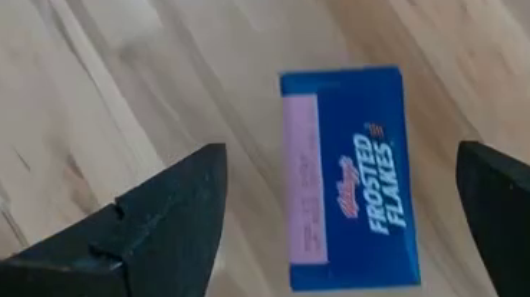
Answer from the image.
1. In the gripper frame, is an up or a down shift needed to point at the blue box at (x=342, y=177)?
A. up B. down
B
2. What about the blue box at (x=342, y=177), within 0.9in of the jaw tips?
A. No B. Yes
A
